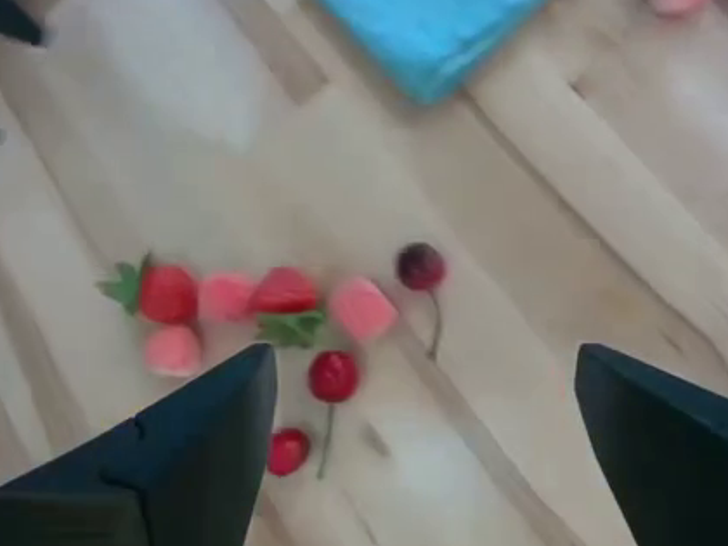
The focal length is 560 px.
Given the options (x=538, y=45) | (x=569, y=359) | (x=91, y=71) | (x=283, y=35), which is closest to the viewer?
(x=569, y=359)

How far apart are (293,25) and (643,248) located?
0.725 feet

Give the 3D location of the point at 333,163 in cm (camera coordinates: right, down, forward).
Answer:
(-1.6, -5.8, 30.1)

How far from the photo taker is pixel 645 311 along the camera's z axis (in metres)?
0.248

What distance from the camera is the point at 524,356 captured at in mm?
261

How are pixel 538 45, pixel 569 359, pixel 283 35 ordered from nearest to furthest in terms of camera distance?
pixel 569 359 → pixel 538 45 → pixel 283 35

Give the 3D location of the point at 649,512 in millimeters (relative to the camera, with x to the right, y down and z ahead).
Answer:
(43, 36, 83)

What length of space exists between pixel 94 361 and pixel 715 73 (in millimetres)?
353

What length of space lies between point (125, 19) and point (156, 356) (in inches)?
8.34

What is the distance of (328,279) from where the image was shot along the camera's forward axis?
29.3 cm

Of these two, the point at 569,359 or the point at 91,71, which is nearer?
the point at 569,359

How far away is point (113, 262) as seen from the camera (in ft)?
1.090

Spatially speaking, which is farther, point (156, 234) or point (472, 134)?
point (156, 234)

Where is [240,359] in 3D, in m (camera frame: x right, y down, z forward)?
(-0.021, 0.015, 0.098)

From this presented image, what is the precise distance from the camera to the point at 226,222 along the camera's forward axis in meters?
0.314

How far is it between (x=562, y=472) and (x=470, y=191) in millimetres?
138

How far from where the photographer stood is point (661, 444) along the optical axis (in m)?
0.079

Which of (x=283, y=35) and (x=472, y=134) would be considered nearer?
(x=472, y=134)

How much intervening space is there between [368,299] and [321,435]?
0.076m

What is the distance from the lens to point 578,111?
0.268 meters

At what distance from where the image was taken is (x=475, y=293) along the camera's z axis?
27.1 centimetres

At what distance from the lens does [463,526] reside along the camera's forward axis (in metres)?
0.259

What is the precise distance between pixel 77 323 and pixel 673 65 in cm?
34.4
